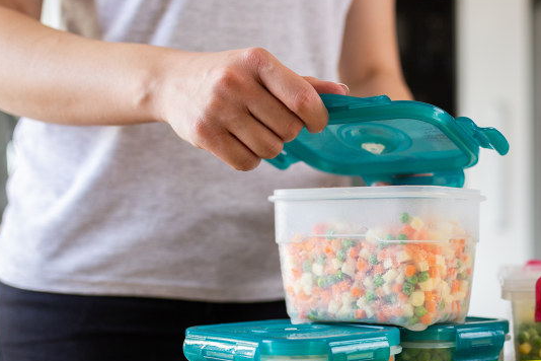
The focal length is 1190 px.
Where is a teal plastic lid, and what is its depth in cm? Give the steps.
Location: (392, 143)
Opposite edges: (287, 143), (508, 145)
Apparent size = √((508 − 287)² + (145 − 143)²) = 221 px
Real size ≈ 16.4 cm
Depth = focal length × real size / apparent size = 1190 × 16.4 / 221 = 88.3 cm
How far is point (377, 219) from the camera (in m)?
0.822
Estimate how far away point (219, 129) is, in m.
0.791
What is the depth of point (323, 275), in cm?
83.6
